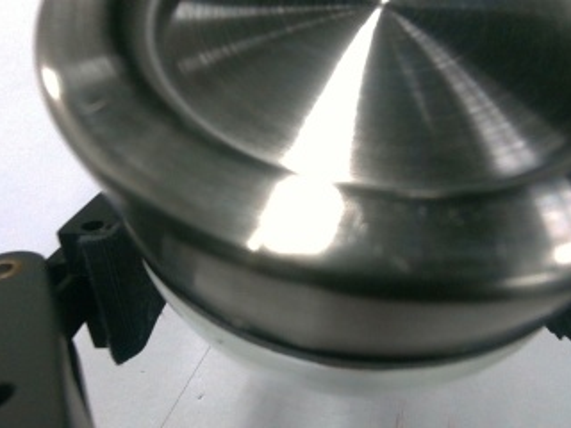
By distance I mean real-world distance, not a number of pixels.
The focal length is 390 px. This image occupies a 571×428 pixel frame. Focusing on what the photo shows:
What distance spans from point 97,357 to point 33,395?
15.5cm

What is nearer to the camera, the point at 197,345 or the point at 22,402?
the point at 22,402

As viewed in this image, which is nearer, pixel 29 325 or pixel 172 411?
pixel 29 325

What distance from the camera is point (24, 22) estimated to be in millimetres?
311

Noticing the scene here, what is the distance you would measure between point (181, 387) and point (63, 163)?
15.5 cm

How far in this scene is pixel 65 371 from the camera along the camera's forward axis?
2.17 inches

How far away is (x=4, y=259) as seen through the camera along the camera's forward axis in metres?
0.076

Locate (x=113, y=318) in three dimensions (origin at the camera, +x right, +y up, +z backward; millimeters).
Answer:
(-35, -21, -82)

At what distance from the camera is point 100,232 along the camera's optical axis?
0.259 ft

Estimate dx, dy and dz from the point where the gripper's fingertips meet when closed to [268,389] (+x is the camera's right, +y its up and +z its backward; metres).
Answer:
(-0.020, -0.085, -0.070)

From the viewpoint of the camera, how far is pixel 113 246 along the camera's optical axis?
0.256ft

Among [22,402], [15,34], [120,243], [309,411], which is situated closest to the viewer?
[22,402]

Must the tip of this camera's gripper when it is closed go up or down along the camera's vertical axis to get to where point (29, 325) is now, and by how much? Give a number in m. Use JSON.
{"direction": "down", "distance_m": 0.022}

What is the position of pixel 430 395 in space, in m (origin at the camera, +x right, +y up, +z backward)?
(0.067, -0.083, -0.173)

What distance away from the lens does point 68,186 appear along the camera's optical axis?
23.6cm

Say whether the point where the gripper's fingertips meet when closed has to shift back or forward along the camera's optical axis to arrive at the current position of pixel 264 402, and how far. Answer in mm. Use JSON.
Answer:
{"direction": "forward", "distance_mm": 68}

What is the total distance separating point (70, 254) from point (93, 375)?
13.1 cm

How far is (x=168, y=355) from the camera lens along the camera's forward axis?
0.612ft

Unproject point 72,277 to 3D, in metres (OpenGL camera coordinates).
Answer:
(-0.042, -0.013, -0.080)

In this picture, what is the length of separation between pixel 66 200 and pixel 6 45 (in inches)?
6.11

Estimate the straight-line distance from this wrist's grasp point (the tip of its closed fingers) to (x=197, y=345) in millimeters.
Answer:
119

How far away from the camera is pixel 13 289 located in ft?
0.224

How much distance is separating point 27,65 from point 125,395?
0.799 feet

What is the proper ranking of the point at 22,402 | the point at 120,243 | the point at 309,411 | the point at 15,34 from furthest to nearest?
the point at 15,34, the point at 309,411, the point at 120,243, the point at 22,402

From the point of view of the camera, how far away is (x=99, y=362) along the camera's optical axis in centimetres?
18.7
